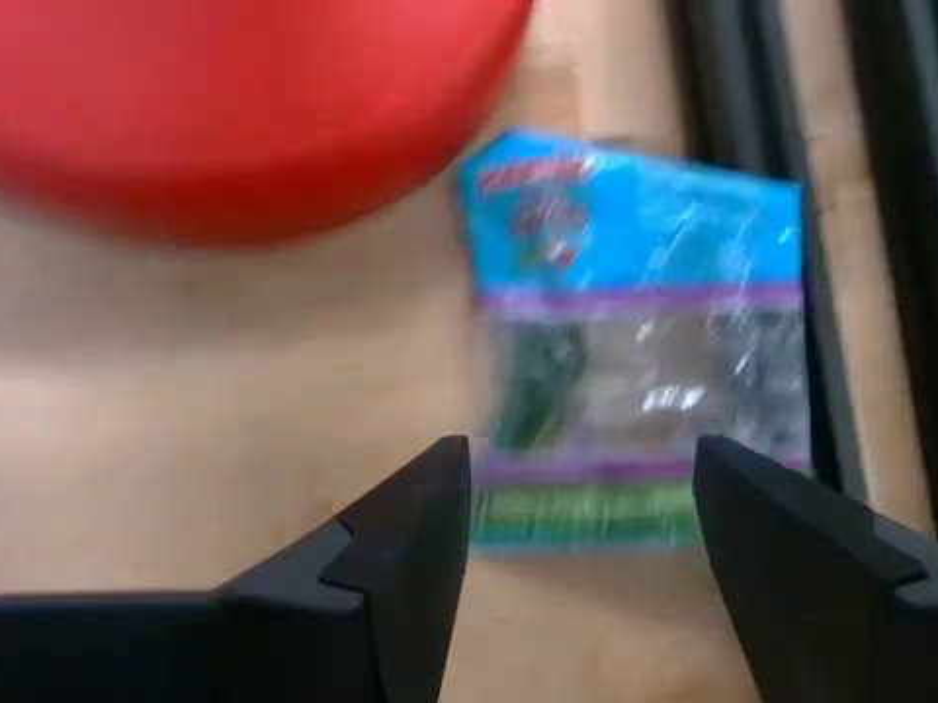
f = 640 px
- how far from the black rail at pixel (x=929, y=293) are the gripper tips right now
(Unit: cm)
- 12.5 centimetres
